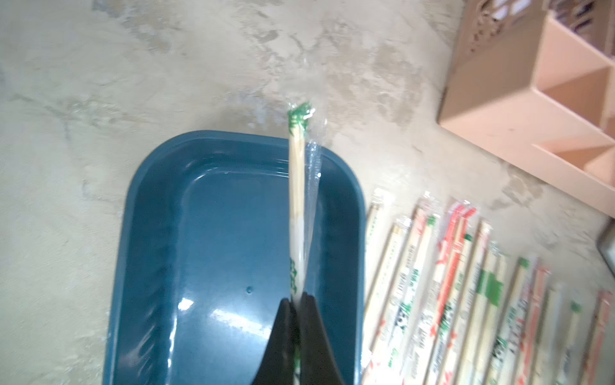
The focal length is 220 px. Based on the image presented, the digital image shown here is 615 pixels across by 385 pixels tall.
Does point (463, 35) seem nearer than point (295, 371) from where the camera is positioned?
No

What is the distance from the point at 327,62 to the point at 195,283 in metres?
0.249

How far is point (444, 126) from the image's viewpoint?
255mm

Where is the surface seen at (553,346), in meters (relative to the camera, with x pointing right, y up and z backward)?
(0.325, -0.191, -0.276)

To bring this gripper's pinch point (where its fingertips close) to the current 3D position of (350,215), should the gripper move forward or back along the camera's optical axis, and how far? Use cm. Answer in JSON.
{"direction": "forward", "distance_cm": 8.1}

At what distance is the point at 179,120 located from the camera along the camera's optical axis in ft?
0.667

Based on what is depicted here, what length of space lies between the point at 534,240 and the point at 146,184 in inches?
17.20

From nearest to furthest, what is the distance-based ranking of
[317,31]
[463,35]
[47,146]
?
1. [47,146]
2. [317,31]
3. [463,35]

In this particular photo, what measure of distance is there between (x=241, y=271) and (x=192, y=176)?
95 mm

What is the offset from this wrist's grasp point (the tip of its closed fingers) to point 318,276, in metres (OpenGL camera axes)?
(0.017, -0.032, -0.120)

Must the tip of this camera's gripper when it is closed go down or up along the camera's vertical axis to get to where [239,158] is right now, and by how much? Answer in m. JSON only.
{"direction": "up", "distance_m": 0.075}

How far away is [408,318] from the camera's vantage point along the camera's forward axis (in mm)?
237

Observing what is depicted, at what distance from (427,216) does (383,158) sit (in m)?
0.083

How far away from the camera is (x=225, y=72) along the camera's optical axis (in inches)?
8.45

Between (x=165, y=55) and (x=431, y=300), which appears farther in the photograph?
(x=431, y=300)

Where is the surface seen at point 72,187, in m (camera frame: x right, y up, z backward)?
(-0.194, 0.000, -0.183)

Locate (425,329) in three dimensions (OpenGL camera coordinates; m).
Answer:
(0.139, -0.146, -0.239)

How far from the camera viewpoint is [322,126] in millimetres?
232

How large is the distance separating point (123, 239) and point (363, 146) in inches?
8.71

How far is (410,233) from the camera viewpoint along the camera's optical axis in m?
0.242

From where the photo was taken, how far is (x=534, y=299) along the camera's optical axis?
27.5cm

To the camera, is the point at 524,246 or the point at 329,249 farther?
the point at 524,246

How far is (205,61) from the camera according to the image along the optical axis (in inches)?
8.32

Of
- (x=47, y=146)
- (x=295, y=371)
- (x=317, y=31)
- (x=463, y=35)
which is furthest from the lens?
(x=463, y=35)

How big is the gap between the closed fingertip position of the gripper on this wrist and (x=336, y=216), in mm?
112

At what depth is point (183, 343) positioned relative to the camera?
7.51 inches

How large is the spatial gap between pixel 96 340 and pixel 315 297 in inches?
7.47
